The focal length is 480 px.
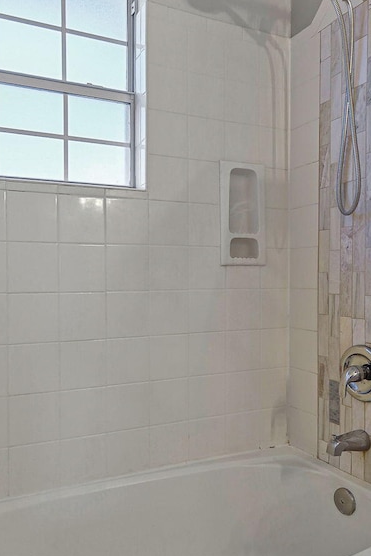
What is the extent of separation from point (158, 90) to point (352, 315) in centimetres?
109

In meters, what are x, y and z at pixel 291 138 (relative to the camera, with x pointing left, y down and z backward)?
(-0.44, -0.58, -2.11)

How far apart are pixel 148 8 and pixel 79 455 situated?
1629 mm

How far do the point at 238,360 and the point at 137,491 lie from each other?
25.7 inches

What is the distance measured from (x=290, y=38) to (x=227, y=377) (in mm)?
1436

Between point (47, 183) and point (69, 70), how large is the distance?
0.48 meters

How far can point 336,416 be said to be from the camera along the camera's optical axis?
1.84 metres

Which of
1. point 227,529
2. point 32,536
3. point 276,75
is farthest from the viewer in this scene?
point 276,75

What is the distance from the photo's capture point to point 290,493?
1.79 m

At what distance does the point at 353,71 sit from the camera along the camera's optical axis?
182 cm

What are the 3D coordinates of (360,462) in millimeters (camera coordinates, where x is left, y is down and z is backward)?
(-623, 664, -1725)

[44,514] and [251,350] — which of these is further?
[251,350]

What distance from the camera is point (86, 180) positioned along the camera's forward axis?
179cm

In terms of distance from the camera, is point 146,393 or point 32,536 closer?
point 32,536

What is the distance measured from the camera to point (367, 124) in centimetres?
176

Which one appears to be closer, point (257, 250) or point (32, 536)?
point (32, 536)

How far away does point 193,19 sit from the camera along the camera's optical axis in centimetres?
190

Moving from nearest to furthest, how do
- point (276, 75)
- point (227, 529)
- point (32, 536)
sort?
point (32, 536) → point (227, 529) → point (276, 75)

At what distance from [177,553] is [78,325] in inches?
35.4

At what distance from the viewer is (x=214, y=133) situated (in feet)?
6.35

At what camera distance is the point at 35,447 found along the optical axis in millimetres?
1563

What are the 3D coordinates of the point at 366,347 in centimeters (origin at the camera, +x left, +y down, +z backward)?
(-63, 25, -171)

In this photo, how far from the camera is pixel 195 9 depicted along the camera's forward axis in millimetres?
1904
